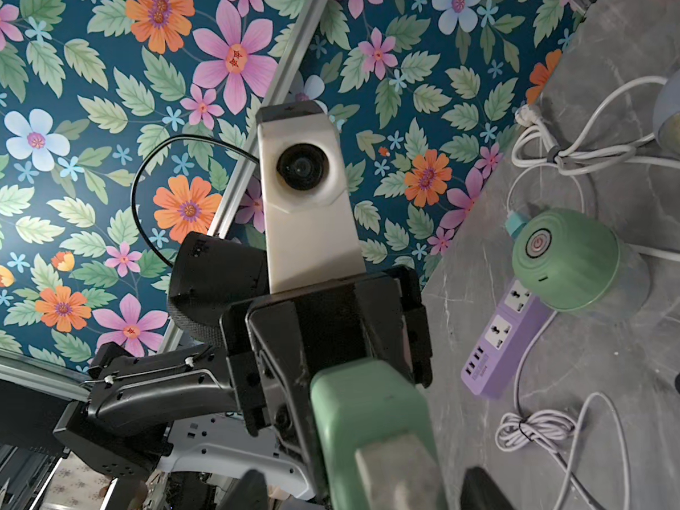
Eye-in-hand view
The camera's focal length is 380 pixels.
The spot at (500, 445) is at a depth of 0.437 meters.
From the viewpoint of this photo, the spot at (114, 104) is 0.629 meters away.
Measured in 3D, the distance from the spot at (321, 88) to the spot at (81, 273) is 0.536 meters.
In camera coordinates, the spot at (321, 88) has a depth of 0.663 meters.
Looking through the camera, the spot at (387, 9) is about 0.631 meters away.
Given the spot at (454, 505) and the spot at (81, 273), the farther one from the lens is the spot at (81, 273).
The camera sees the spot at (187, 43) at a depth of 0.611 meters.
As the crow flies, the spot at (454, 505) to the spot at (387, 9) is 0.686 meters.
